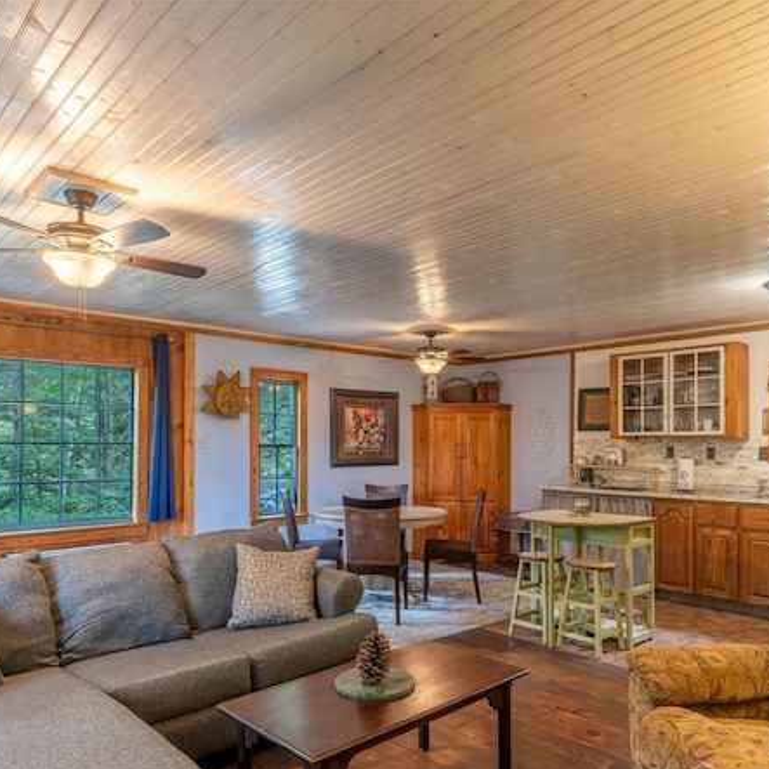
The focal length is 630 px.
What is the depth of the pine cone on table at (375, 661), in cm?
239.6
